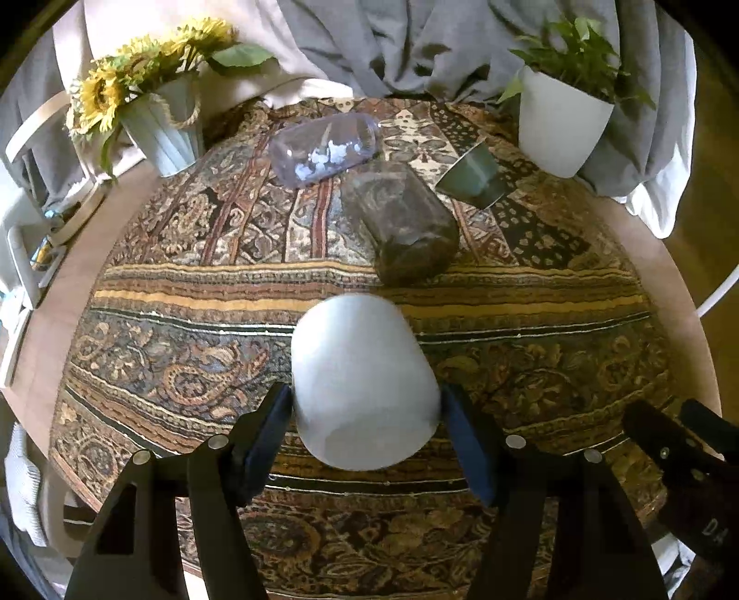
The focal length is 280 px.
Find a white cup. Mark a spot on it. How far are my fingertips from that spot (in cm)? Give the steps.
Where the fingertips would meet: at (365, 387), depth ≈ 13.1 cm
White cup: at (368, 396), depth ≈ 9.6 cm
Forward = object depth − fingertip depth = 9.6 − 13.1 = -3.5 cm
Right of the fingertips ≈ 0.1 cm
Down from the fingertips ≈ -0.6 cm
Straight-line distance = √(forward² + right² + down²) = √((-3.5)² + 0.1² + (-0.6)²) = 3.6 cm
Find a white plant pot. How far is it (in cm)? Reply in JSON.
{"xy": [563, 122], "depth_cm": 23.7}
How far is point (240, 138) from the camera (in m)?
0.40
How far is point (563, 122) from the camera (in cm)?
23.7
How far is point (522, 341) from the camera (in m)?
0.19
